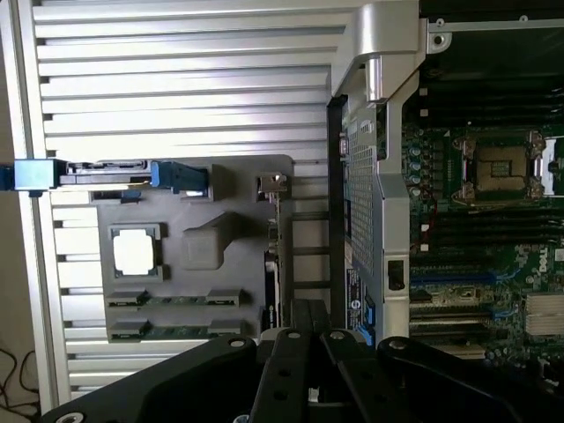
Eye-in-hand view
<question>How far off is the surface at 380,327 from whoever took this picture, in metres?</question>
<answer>About 0.231 m.</answer>
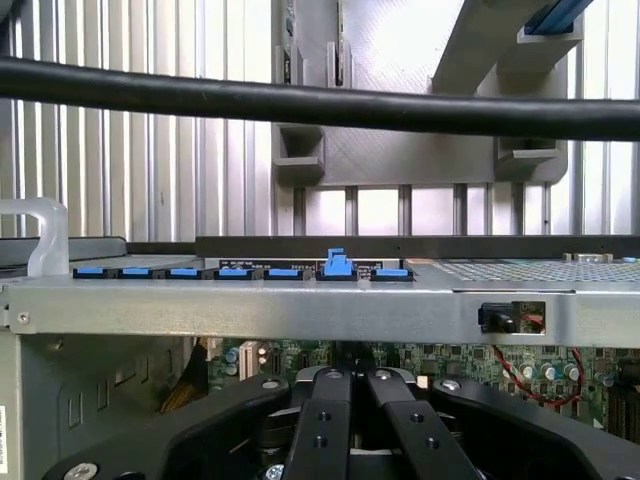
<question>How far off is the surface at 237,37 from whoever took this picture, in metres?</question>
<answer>About 0.306 m.</answer>
